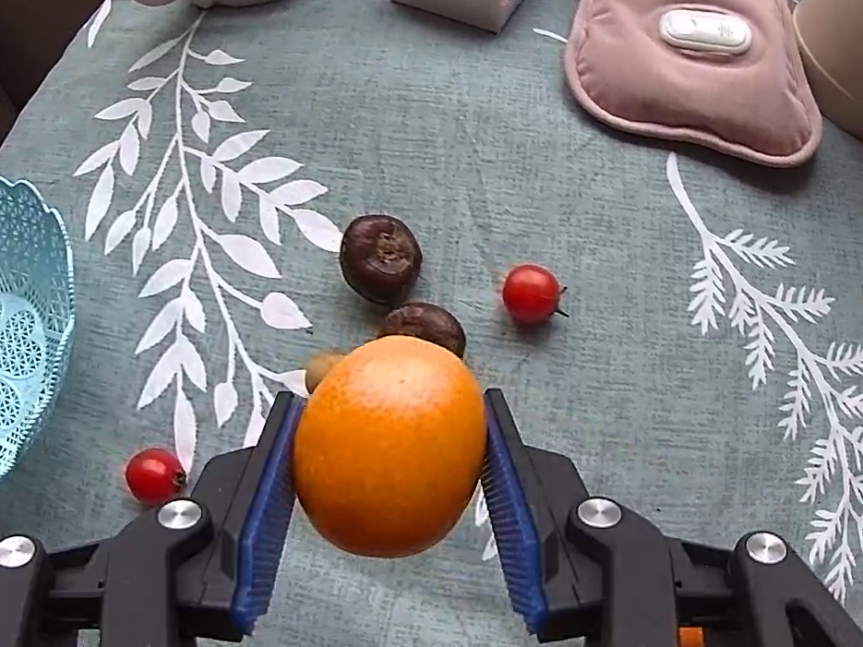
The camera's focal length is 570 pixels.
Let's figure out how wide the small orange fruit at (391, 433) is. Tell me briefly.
34 mm
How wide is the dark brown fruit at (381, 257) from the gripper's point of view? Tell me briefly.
Maybe 40 mm.
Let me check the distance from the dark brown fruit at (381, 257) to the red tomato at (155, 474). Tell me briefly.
Roughly 152 mm in a straight line.
